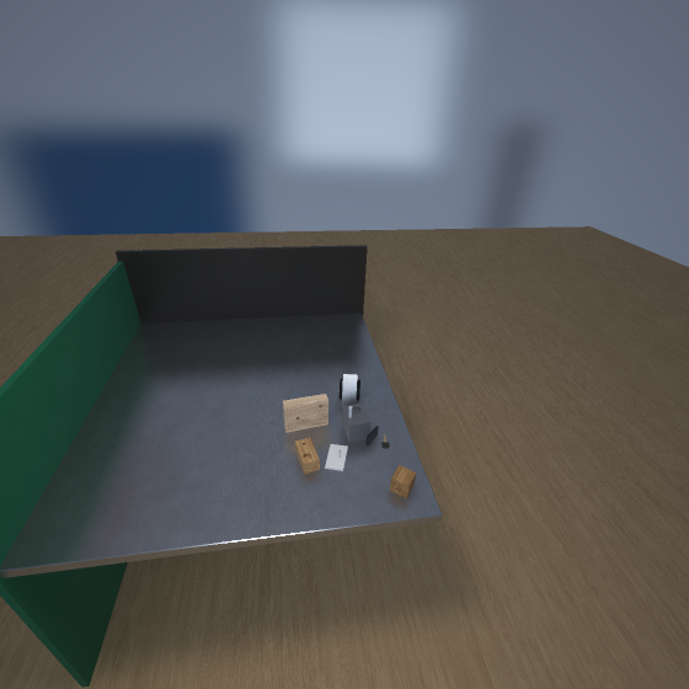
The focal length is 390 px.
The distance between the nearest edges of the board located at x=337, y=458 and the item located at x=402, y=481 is 14.0 cm.
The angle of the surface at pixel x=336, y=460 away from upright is 88°.
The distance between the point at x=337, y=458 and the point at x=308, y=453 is 9.2 cm.
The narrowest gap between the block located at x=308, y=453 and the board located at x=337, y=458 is 1.6 cm.
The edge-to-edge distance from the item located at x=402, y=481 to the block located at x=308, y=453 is 20.5 cm.
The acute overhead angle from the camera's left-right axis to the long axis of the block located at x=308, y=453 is 69°.
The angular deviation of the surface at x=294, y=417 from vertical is 0°.
